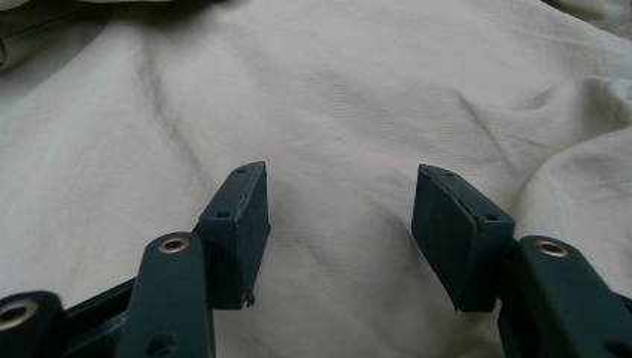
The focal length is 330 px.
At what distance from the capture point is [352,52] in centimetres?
18.5

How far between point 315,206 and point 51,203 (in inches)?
4.89

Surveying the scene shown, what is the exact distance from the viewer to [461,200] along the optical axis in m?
0.081

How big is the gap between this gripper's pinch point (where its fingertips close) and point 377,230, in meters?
0.030

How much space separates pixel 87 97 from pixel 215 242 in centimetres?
15.0

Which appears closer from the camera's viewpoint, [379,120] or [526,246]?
[526,246]

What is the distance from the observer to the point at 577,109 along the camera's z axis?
0.163 m

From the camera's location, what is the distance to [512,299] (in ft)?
0.229

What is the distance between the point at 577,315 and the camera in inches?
2.06

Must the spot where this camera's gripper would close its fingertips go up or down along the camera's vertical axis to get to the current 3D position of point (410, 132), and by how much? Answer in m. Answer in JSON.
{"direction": "up", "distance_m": 0.030}

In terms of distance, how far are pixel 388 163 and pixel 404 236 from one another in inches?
1.62

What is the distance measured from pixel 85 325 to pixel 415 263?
0.097 metres

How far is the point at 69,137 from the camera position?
0.536 ft

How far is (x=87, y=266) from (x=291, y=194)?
0.311 feet

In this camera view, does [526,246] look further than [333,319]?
No

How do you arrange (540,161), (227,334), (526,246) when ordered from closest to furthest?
(526,246), (227,334), (540,161)

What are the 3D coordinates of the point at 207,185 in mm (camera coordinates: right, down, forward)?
(-52, 3, 156)

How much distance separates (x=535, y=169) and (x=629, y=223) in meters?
0.040

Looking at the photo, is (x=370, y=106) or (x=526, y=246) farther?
(x=370, y=106)

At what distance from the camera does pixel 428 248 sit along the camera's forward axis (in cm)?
9.6

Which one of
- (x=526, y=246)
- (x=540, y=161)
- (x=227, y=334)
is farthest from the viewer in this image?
(x=540, y=161)

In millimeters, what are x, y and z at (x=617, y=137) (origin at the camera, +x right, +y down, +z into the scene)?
(137, -18, 146)

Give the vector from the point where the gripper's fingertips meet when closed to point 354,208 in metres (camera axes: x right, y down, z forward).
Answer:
(0.008, 0.006, 0.031)

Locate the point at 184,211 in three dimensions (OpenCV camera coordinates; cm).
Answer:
(-6.2, 1.5, 15.2)

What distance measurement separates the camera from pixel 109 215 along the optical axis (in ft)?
0.497

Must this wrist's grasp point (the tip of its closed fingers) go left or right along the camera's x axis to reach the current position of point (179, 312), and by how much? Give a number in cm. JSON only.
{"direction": "left", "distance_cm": 3.1}

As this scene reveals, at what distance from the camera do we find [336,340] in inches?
4.89
